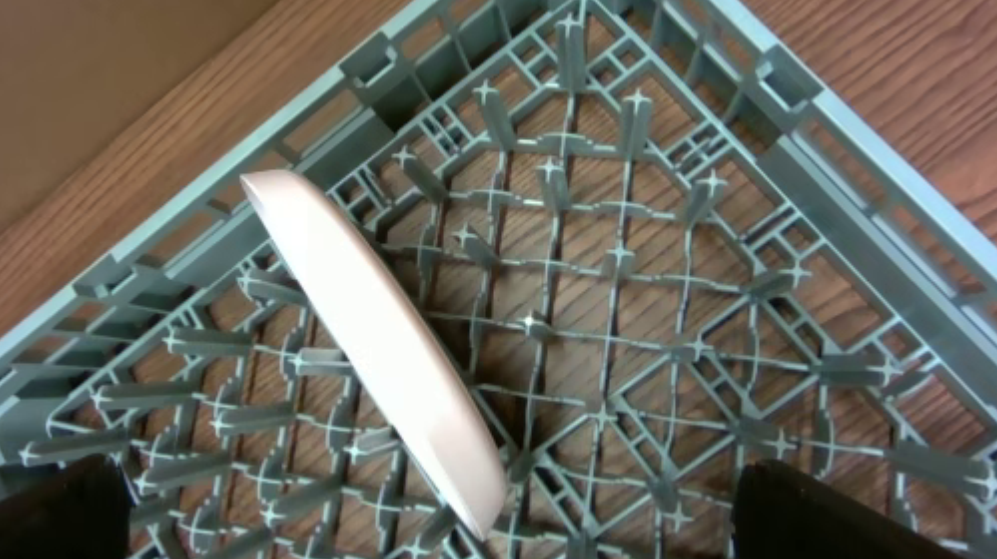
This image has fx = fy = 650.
**Question:** Judging by the image, how wide do you think the pink plate is?
**Answer:** approximately 2.7 cm

**Question:** how long the pink plate in real life
**Answer:** approximately 14.7 cm

**Question:** Let me know the depth of the pink plate.
**Answer:** approximately 20.3 cm

**Question:** Can you estimate how far the grey rack at x=796, y=118 is from the pink plate at x=376, y=348?
**Answer:** approximately 22.7 cm

